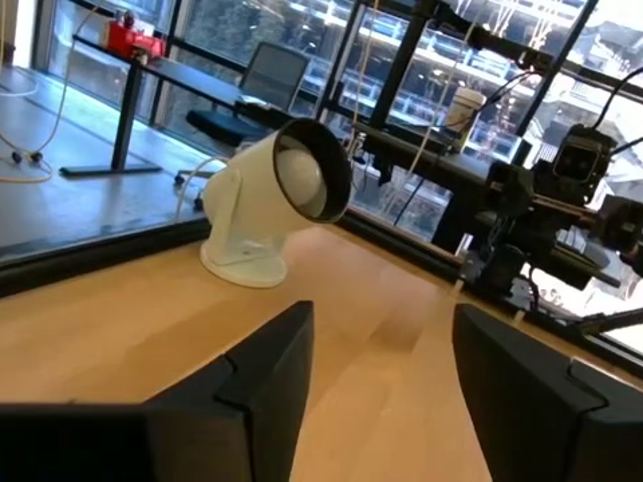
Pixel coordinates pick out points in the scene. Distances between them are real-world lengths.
Query: What is the Euclidean distance between point x=576, y=374 and point x=507, y=457?
Result: 21 millimeters
Query: What is the Euclidean distance between point x=83, y=355 and point x=161, y=59?
Result: 2880 millimeters
Query: What is the Euclidean distance between point x=373, y=350 and point x=628, y=42?
Result: 3390 millimeters
